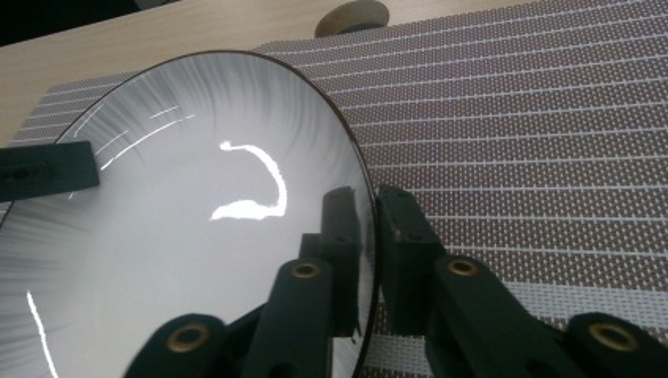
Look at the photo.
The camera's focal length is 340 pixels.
pixel (62, 352) distance to camera:
0.161 m
pixel (65, 306) range from camera:
0.169 m
pixel (89, 196) z-depth:
0.180 m
3D distance between pixel (572, 249) and pixel (311, 240):
0.101 m
pixel (89, 196) → pixel (549, 260) length:
0.217 m
